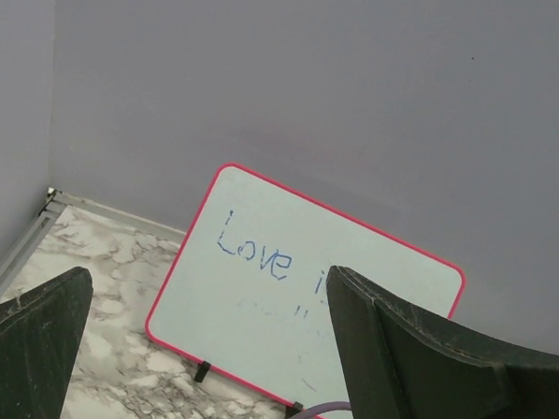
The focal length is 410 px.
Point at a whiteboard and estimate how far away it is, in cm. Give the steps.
Position in the image: (239, 312)
Edge pixels: (263, 392), (346, 216)
Size in the image = √((346 - 263)² + (392 - 216)²) = 195 px
True size ≈ 29.5 cm
Distance = focal length · true size / size in the image = 410 · 29.5 / 195 = 62.0 cm
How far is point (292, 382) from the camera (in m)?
0.61
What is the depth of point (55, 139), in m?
0.73
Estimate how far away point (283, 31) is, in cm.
56.6
